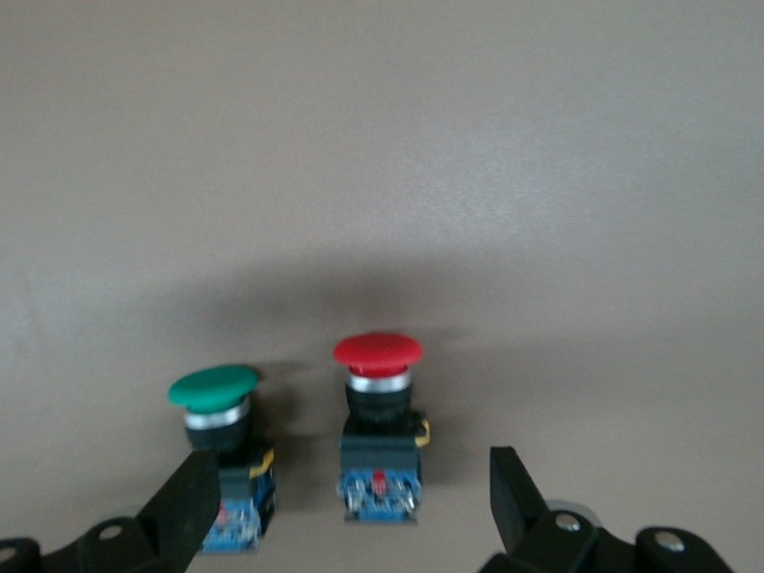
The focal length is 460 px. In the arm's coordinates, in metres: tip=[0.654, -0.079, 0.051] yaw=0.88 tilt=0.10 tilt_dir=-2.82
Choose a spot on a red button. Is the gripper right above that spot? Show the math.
Red button: at (380, 431)
Where the gripper would land: (366, 420)
Error right in the image ≈ 0.006 m
Error up in the image ≈ -0.006 m
Image right, in the arm's axes = (cos(yaw), sin(yaw)) = (cos(0.88), sin(0.88)) = (0.637, 0.771)
Image up, in the arm's axes = (-sin(yaw), cos(yaw)) = (-0.771, 0.637)
Move = error right × image right + error up × image up = 0.006 × (0.637, 0.771) + (-0.006) × (-0.771, 0.637) = (0.008, 0.001) m
New position = tip + move = (0.654, -0.079) + (0.008, 0.001) = (0.662, -0.078) m
Length of the move = √(0.008² + 0.001²) = 0.008 m
Lined up (within 0.02 m)? 0.008 < 0.02, so yes
